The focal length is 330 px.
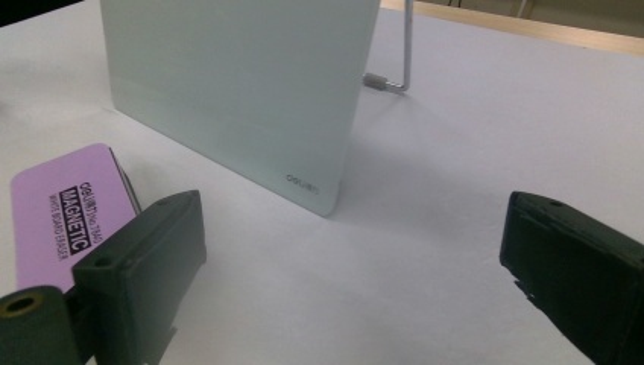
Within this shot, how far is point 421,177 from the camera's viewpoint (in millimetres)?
205

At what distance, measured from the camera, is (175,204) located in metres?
0.083

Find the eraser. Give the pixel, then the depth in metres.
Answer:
(66, 207), 0.162 metres

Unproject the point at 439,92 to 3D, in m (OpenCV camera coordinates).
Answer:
(0.096, -0.073, 0.267)

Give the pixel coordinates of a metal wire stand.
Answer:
(407, 50)

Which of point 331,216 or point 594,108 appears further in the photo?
point 594,108

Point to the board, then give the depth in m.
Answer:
[236,84], 0.189 m

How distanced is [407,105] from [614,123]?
0.142 meters

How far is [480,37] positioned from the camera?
32.8 centimetres

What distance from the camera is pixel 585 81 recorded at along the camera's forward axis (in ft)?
0.875

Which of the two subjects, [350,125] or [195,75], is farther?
[195,75]

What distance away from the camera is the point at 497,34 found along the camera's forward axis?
0.329m

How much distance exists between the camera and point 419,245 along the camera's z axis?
17.3 cm

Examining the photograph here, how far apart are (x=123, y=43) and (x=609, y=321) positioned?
29.2 centimetres

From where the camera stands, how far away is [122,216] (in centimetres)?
15.7

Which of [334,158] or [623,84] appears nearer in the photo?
[334,158]

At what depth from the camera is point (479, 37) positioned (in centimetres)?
32.8

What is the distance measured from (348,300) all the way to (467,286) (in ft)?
0.186

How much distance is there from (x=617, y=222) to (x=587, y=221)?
0.143 meters

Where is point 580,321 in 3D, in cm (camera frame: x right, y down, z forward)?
(5.5, 2.9, 6.9)
